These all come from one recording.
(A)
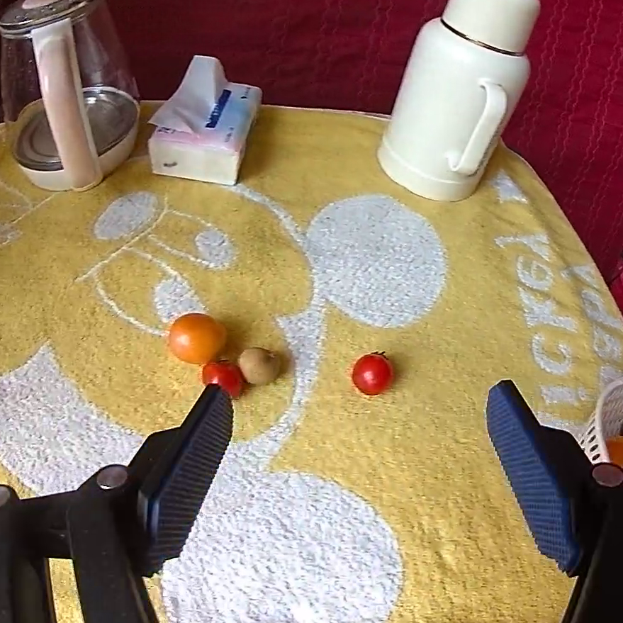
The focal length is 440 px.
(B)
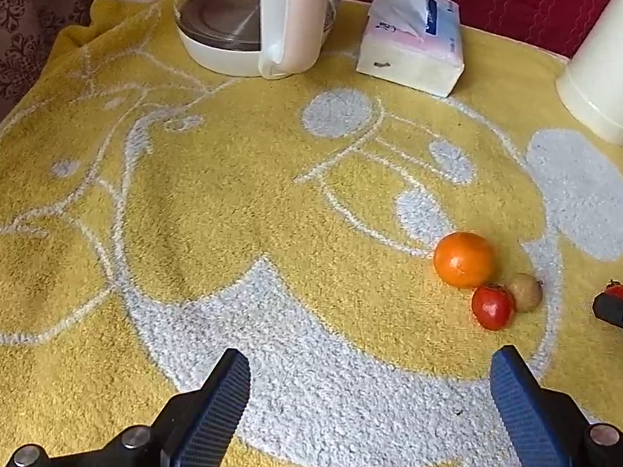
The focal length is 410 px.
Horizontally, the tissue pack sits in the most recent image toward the right.
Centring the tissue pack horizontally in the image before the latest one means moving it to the right.
